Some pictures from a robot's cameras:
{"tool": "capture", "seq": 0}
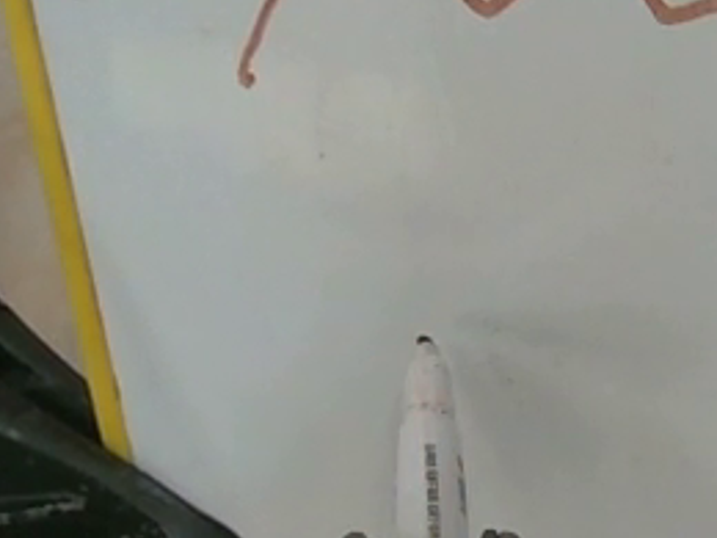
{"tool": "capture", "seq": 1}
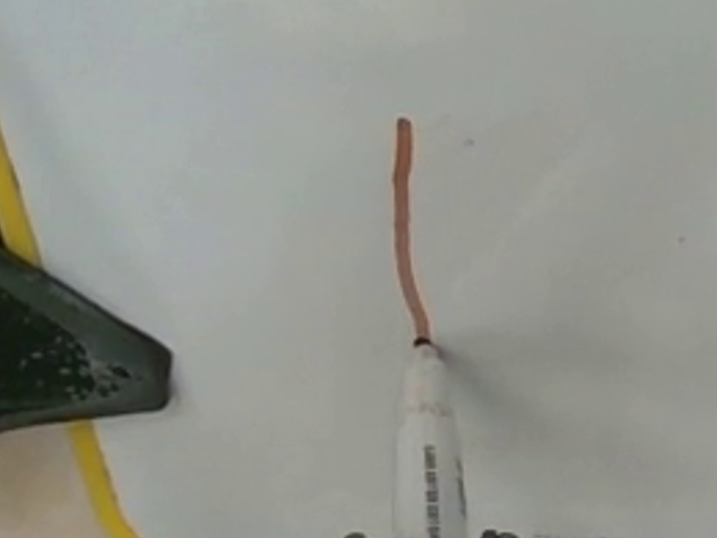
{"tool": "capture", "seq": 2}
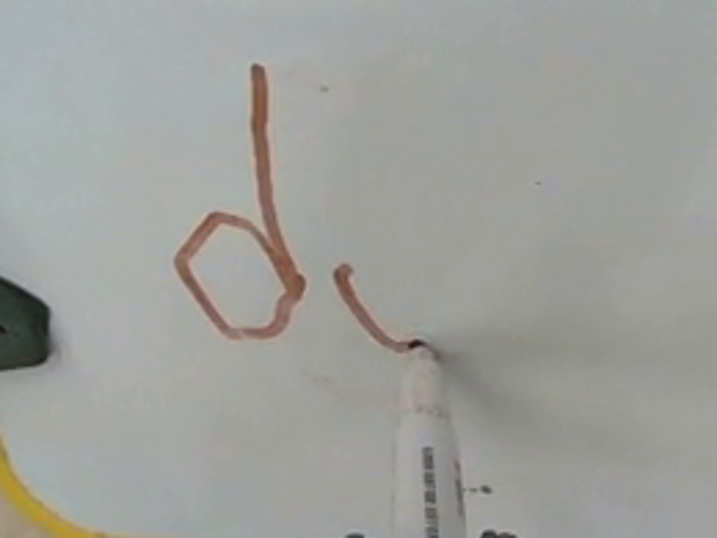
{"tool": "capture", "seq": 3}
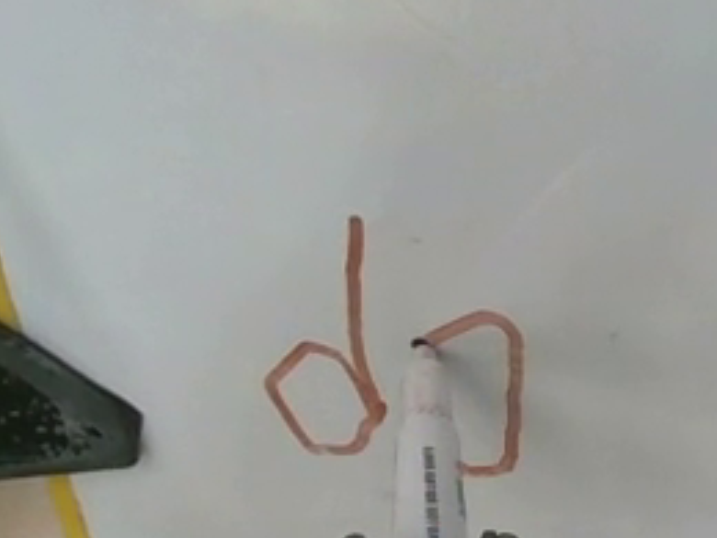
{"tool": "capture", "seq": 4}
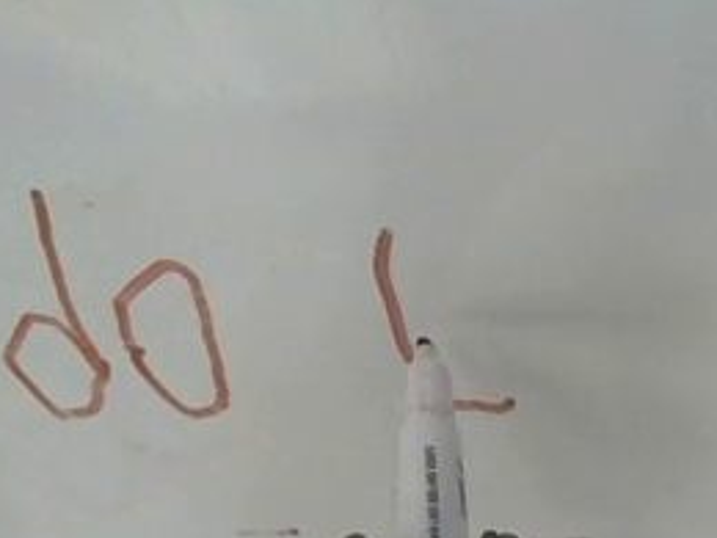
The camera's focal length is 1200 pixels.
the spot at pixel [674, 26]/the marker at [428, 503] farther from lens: The spot at pixel [674, 26]
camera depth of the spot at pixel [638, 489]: 9.1 inches
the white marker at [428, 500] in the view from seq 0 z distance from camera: 6.2 inches
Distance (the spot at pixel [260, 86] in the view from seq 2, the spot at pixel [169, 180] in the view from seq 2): 1.1 inches
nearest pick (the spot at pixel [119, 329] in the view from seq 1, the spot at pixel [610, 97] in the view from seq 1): The spot at pixel [610, 97] in the view from seq 1
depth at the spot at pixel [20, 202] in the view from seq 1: 9.1 inches
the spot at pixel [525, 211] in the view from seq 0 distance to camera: 8.4 inches
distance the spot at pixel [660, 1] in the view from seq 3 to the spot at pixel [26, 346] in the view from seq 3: 5.6 inches
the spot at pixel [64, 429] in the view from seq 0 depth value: 10.4 inches
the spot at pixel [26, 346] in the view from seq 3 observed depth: 9.6 inches
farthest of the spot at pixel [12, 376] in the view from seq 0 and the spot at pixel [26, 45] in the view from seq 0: The spot at pixel [12, 376] in the view from seq 0
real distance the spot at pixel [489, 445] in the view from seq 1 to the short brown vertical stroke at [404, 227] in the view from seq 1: 1.8 inches
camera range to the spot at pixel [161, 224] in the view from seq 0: 9.5 inches
